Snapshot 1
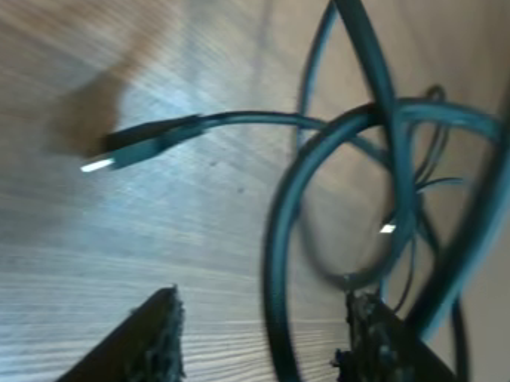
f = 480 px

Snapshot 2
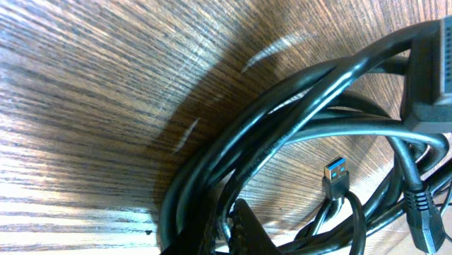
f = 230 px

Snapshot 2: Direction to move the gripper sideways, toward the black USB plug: right.
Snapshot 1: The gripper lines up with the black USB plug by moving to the left.
